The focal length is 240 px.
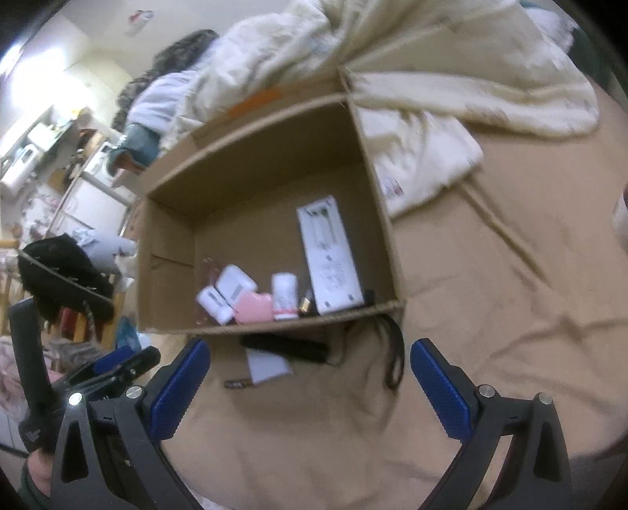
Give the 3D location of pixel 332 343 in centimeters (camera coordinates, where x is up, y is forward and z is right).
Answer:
(-7.0, 23.0, 2.0)

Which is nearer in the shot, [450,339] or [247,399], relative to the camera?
[450,339]

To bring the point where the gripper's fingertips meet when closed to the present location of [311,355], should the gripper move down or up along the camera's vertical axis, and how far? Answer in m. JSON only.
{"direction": "down", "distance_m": 0.045}

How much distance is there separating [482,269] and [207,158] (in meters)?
0.306

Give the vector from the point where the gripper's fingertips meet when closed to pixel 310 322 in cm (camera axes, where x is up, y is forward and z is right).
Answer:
(0.1, 3.7, -0.2)

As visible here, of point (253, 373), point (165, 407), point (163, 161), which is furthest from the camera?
point (163, 161)

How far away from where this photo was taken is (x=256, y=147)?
224mm

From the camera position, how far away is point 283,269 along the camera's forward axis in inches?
10.91

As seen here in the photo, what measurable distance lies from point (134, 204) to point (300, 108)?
2.943 m

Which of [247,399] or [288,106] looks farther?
[288,106]

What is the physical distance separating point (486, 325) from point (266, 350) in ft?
0.703

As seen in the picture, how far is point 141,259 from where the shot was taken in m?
0.244

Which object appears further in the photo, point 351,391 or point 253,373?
point 253,373

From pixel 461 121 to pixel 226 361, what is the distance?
433 mm

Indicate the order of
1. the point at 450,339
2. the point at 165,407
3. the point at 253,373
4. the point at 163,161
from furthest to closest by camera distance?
the point at 163,161 → the point at 253,373 → the point at 450,339 → the point at 165,407

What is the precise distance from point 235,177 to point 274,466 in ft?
1.102

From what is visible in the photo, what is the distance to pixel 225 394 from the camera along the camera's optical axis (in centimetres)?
25.3

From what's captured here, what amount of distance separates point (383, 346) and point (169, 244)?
0.296 m

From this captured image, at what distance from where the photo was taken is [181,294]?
0.989 feet

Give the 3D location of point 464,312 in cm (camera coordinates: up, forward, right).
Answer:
(-3.7, 18.8, 14.0)

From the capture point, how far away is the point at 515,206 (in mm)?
189

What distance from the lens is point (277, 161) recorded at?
252mm

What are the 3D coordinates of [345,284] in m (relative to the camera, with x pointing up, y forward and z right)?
(-0.011, 0.222, 0.031)

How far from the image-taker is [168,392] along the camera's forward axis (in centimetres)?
6.6

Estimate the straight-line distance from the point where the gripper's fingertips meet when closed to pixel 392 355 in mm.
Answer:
107

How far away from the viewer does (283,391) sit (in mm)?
229

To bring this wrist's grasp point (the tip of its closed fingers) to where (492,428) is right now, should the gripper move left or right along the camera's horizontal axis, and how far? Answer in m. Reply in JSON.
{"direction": "right", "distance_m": 0.051}
